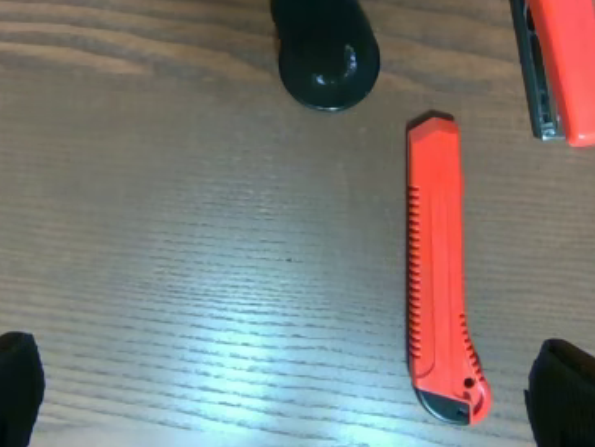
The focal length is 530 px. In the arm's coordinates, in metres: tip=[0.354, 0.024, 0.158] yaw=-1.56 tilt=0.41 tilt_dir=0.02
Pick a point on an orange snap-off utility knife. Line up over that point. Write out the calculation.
Orange snap-off utility knife: at (450, 382)
Where the gripper would land: (281, 227)
Error right in the picture ≈ 0.082 m
Error up in the picture ≈ -0.071 m
Picture right, in the arm's axes = (cos(yaw), sin(yaw)) = (cos(-1.56), sin(-1.56)) = (0.011, -1.000)
Picture up, in the arm's axes = (-sin(yaw), cos(yaw)) = (1.000, 0.011)
Move = error right × picture right + error up × picture up = 0.082 × (0.011, -1.000) + (-0.071) × (1.000, 0.011) = (-0.070, -0.083) m
New position = tip + move = (0.354, 0.024) + (-0.070, -0.083) = (0.284, -0.059) m
Distance to move = √((-0.070)² + (-0.083)²) = 0.109 m
Lined up to begin with (within 0.02 m)? 0.109 ≥ 0.02, so no
